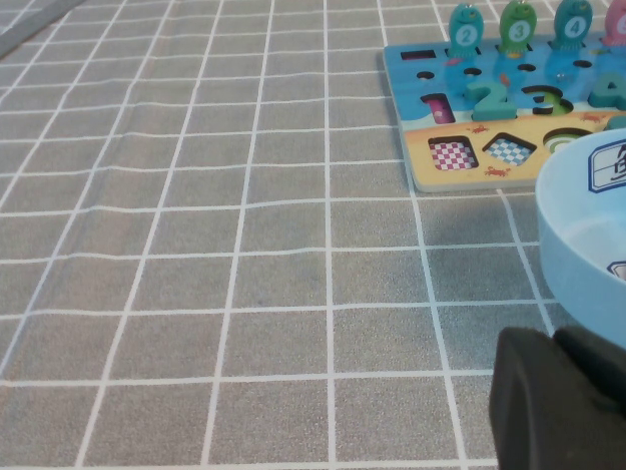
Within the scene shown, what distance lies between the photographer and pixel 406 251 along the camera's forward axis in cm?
33.1

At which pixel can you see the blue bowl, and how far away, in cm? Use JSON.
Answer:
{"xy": [585, 226], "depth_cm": 31.8}

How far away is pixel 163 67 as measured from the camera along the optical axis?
0.540 m

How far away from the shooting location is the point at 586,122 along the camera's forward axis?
398mm

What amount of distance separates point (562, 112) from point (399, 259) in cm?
17.6

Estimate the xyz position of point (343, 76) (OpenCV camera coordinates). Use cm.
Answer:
(2.4, -12.9, 49.9)

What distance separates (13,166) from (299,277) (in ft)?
0.792

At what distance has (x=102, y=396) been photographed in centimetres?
27.4

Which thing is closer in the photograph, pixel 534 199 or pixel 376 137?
pixel 534 199

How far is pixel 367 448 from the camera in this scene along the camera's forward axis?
0.799 ft

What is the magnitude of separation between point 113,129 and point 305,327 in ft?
0.832

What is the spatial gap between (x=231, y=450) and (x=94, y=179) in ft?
0.770

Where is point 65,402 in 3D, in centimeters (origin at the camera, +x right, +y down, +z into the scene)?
(-11.0, 7.4, 27.3)

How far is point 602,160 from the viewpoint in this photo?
313 millimetres

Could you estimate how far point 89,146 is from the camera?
446 millimetres

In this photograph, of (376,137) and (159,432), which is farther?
(376,137)

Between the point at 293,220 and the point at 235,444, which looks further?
the point at 293,220

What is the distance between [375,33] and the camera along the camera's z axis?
21.90 inches
